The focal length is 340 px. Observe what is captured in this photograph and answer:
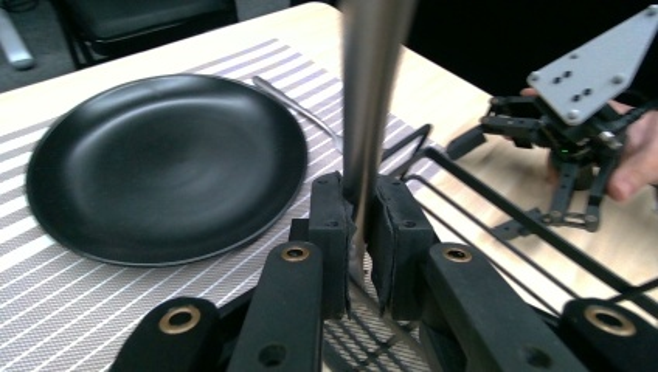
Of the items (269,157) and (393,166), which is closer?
(269,157)

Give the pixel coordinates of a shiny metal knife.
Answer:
[371, 117]

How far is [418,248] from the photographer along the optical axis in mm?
78

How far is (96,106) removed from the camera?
295 millimetres

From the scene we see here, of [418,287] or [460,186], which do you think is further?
[460,186]

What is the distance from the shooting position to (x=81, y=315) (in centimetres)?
21.1

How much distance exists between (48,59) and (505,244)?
5.799 feet

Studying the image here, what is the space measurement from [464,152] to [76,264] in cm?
34.1

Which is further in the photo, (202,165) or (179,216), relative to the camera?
(202,165)

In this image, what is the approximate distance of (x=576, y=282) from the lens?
0.907 feet

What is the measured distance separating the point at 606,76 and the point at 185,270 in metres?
0.316

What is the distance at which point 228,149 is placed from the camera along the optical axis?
0.999 ft

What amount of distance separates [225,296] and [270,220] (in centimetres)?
6.0

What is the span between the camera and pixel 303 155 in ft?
0.940

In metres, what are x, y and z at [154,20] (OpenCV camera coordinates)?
(-0.446, -0.422, 0.852)

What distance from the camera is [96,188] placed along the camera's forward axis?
26.0 centimetres

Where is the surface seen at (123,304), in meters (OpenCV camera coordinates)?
(-0.134, 0.077, 0.218)

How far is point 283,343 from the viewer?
50 mm
